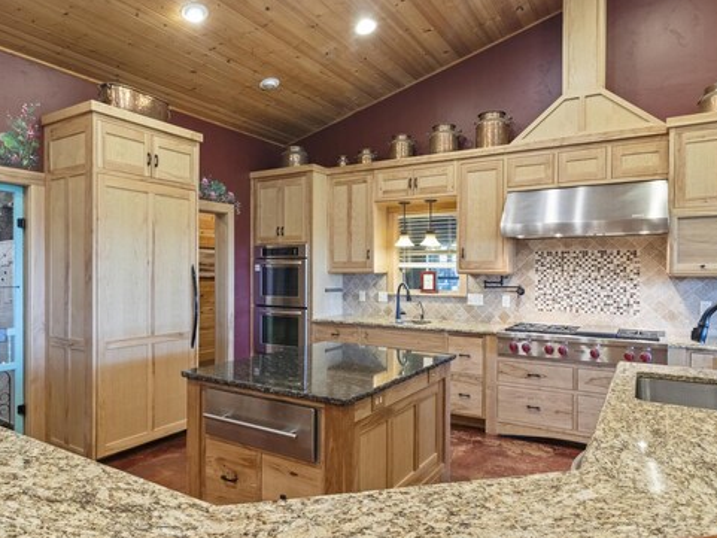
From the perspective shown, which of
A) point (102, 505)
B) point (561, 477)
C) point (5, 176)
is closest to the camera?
point (102, 505)

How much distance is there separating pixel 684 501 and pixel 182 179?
12.5 ft

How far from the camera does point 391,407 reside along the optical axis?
234 centimetres

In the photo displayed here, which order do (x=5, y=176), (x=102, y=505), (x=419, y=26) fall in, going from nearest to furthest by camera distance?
(x=102, y=505), (x=5, y=176), (x=419, y=26)

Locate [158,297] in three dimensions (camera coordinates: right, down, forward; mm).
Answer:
(-1557, 222, 3810)

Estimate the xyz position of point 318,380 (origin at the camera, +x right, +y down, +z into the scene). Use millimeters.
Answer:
(-182, 502, 2217)

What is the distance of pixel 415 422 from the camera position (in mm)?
2608

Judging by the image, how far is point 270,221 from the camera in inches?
210

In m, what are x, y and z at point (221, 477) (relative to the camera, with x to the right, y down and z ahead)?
(-0.64, 0.97, 2.26)

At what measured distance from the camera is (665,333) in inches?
161

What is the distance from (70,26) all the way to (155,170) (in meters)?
1.06

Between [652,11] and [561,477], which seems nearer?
[561,477]

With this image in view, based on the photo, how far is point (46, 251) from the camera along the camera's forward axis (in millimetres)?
3587

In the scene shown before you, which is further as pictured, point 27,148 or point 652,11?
point 652,11

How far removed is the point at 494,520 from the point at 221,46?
13.1 feet

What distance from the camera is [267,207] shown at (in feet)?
17.5

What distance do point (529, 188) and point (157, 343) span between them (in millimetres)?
3281

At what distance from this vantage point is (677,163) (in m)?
3.76

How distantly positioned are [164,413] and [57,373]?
829 mm

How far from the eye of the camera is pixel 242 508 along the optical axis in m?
0.91

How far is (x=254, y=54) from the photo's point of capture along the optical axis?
413 centimetres

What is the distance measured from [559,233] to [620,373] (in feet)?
6.56

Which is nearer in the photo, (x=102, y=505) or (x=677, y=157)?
(x=102, y=505)
